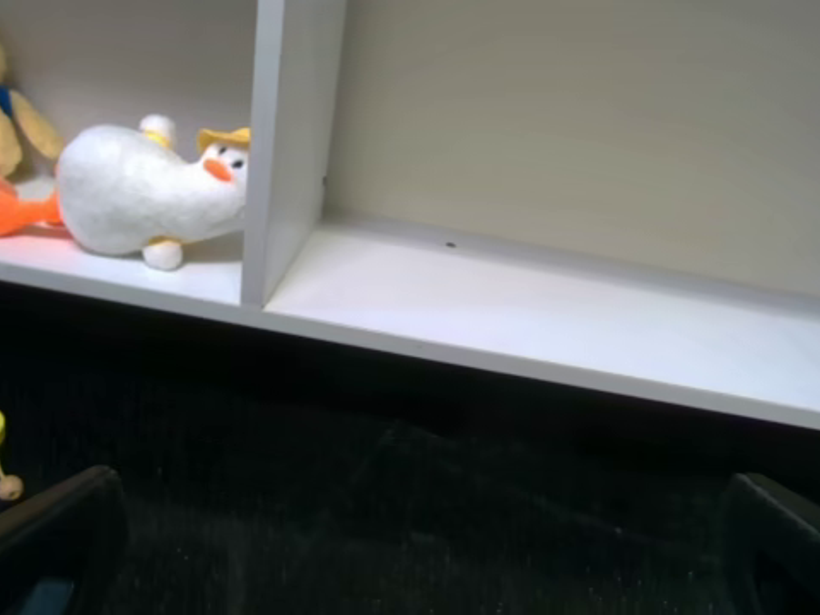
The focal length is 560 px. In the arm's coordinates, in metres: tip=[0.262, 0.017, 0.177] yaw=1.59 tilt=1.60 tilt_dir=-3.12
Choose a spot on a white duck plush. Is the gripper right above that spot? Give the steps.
White duck plush: pixel (139, 202)
Where the gripper would land: below the picture
Gap right in the picture ≈ -0.145 m
Gap up in the picture ≈ 0.230 m
Picture right, in the arm's axes = (cos(yaw), sin(yaw)) = (cos(1.59), sin(1.59)) = (-0.019, 1.000)
Picture up, in the arm's axes = (-sin(yaw), cos(yaw)) = (-1.000, -0.019)
Move = gap right × picture right + gap up × picture up = -0.145 × (-0.019, 1.000) + 0.230 × (-1.000, -0.019) = (-0.227, -0.149) m
Goal = tip + move = (0.262, 0.017) + (-0.227, -0.149) = (0.035, -0.132) m
Distance to move = √((-0.227)² + (-0.149)²) = 0.272 m
Lined up (within 0.02 m)? 0.272 ≥ 0.02, so no
